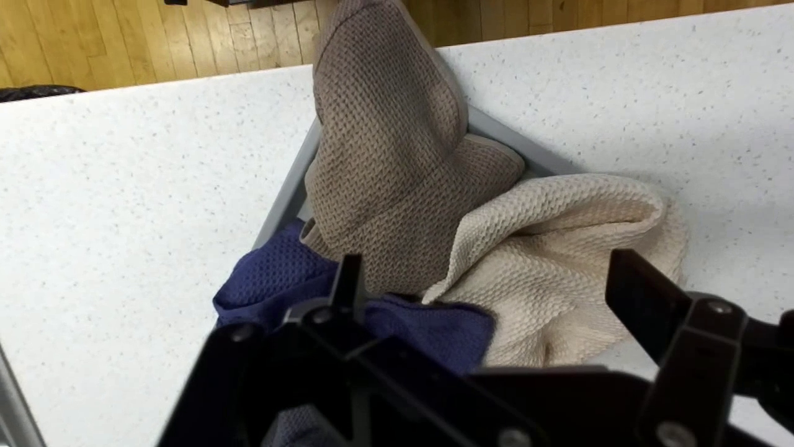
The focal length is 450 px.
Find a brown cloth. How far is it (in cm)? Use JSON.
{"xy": [404, 172], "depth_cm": 30.7}
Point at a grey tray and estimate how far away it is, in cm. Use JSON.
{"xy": [547, 165], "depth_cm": 35.7}
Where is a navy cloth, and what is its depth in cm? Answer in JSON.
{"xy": [282, 275], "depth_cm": 36.5}
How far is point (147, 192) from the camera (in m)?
0.401
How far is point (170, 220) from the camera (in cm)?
40.8
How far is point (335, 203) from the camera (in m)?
0.318
